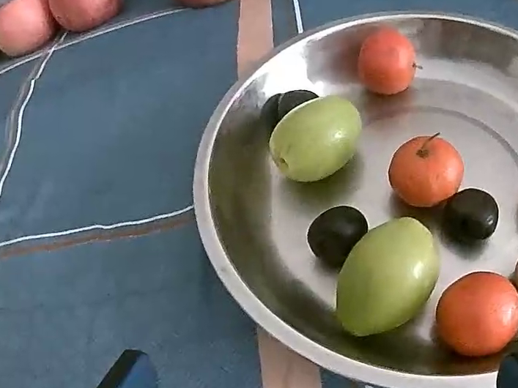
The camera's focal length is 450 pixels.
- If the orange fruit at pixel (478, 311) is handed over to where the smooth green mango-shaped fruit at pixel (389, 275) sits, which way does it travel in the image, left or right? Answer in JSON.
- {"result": "left"}
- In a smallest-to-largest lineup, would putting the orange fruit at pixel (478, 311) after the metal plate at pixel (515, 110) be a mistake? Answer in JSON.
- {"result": "yes"}
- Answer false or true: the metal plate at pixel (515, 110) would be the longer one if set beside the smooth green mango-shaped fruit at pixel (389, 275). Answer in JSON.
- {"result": "true"}
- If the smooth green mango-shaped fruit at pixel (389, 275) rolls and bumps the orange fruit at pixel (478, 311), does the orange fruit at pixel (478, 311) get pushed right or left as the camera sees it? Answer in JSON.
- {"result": "right"}
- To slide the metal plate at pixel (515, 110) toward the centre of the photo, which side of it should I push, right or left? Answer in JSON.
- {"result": "right"}
